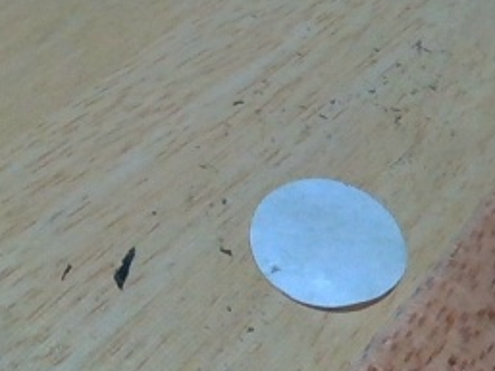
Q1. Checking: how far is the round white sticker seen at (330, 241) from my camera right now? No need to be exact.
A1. 0.12 m.

